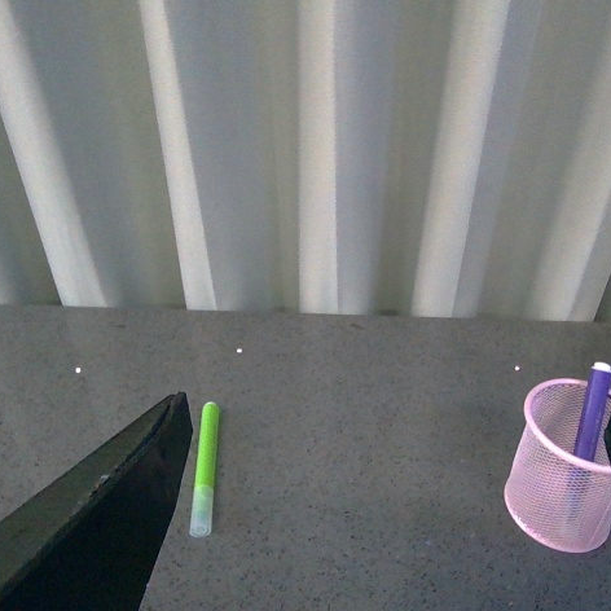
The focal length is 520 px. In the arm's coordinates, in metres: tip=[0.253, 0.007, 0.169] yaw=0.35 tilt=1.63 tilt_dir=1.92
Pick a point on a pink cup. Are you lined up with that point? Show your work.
Pink cup: pixel (567, 508)
Going straight down, the gripper lands: below the image
Gap right in the image ~ 0.152 m
Gap up in the image ~ 0.177 m
Image right, in the arm's axes = (cos(yaw), sin(yaw)) = (cos(0.35), sin(0.35)) = (0.939, 0.343)
Image up, in the arm's axes = (-sin(yaw), cos(yaw)) = (-0.343, 0.939)
Move = gap right * image right + gap up * image up = 0.152 * (0.939, 0.343) + 0.177 * (-0.343, 0.939) = (0.082, 0.218) m
Target = tip + move = (0.253, 0.007) + (0.082, 0.218) = (0.335, 0.225) m
Distance to move = sqrt(0.082**2 + 0.218**2) = 0.233 m
Lined up (within 0.02 m)? 0.233 >= 0.02, so no
